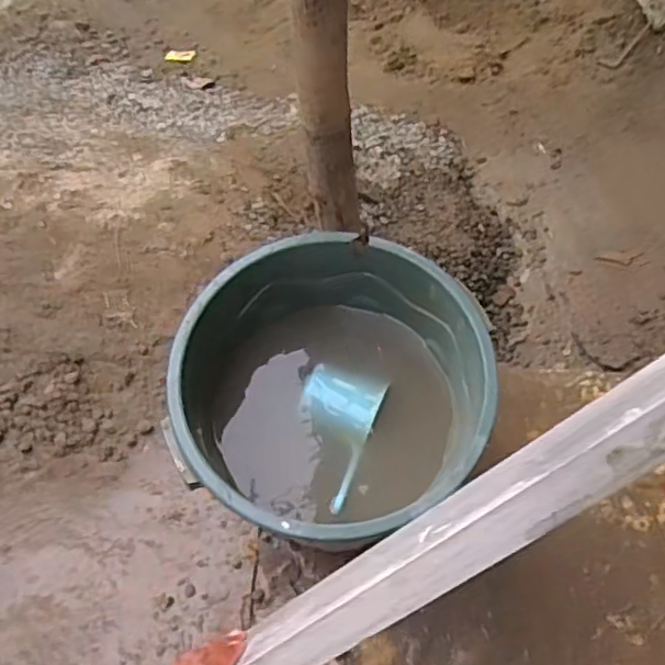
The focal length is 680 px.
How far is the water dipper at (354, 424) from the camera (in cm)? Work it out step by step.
Edges: (381, 382), (330, 512)
Physical size: about 24.6 cm
Size in the image = sqrt((381 - 330)^2 + (512 - 382)^2) = 140 px
Depth = focal length * physical size / size in the image = 680 * 24.6 / 140 = 119.5 cm
